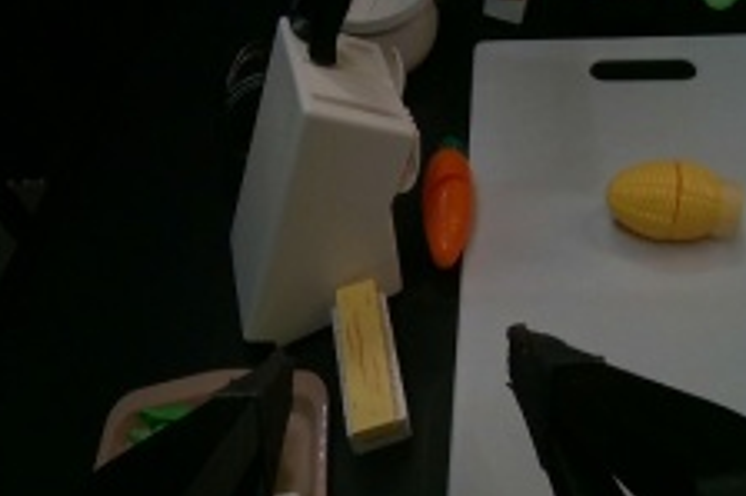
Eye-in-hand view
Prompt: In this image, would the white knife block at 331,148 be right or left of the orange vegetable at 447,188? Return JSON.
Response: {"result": "left"}

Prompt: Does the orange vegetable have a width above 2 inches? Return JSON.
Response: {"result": false}

